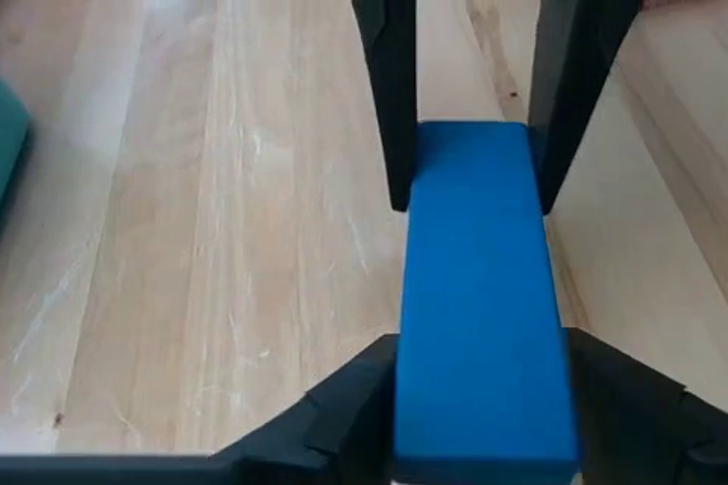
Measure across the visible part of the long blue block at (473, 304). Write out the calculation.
Real size ≈ 2.9 cm
Opposite edges: (402, 304), (555, 304)
Size in the image = 555 − 402 = 153 px
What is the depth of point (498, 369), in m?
0.083
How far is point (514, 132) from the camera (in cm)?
12.6
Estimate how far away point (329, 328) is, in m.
0.173
